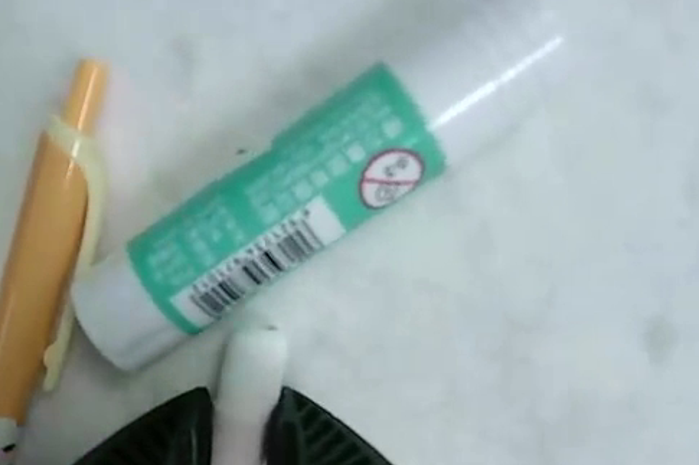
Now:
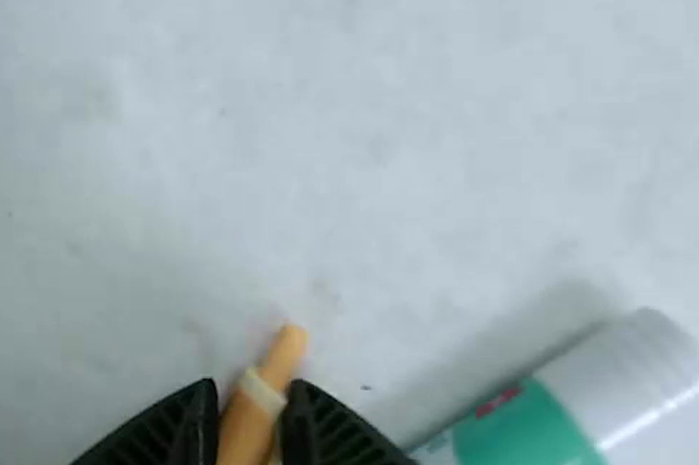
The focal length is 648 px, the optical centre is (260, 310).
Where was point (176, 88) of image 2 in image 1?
out of view
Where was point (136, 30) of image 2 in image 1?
out of view
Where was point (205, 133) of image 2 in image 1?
out of view
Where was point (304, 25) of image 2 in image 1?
out of view
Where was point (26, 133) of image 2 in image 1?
out of view
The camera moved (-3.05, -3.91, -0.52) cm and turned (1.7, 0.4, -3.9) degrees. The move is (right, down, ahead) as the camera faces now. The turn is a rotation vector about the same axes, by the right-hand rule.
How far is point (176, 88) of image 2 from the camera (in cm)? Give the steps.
Match in image 1: out of view, so can't triangulate
Depth ≈ 13.7 cm
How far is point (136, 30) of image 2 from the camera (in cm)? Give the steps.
Match in image 1: out of view, so can't triangulate
Depth ≈ 13.6 cm
